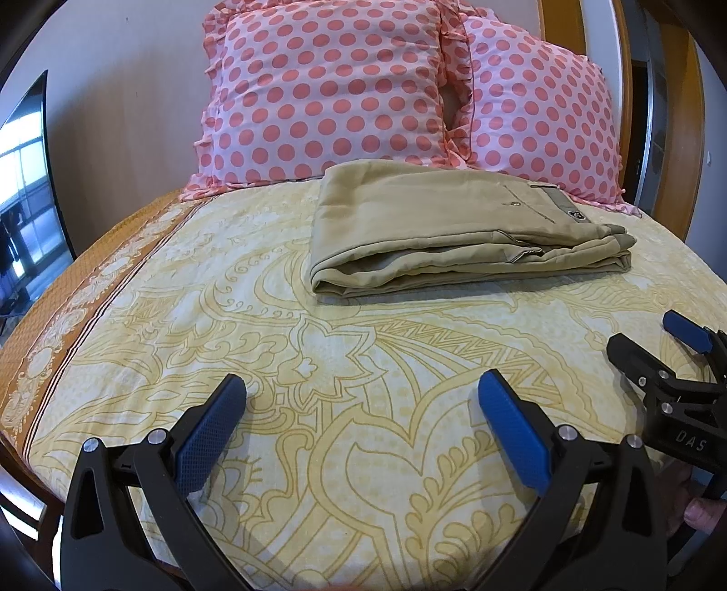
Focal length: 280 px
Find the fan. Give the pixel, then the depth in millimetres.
Not in the image.

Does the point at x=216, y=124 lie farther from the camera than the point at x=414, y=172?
Yep.

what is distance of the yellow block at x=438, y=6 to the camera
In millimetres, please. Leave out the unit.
Not found.

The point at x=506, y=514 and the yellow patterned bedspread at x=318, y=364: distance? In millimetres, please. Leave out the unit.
104

